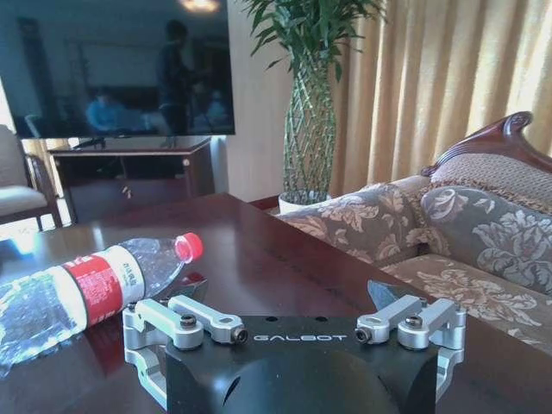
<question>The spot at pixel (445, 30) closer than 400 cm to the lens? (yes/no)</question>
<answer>Yes.</answer>
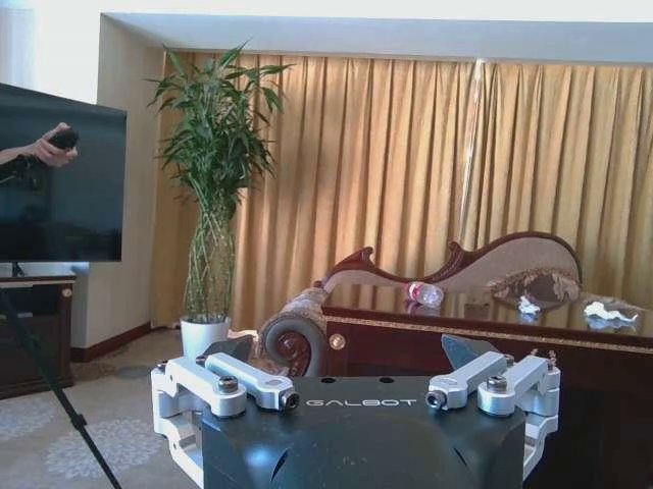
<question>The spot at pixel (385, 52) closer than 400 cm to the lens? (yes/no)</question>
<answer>Yes.</answer>
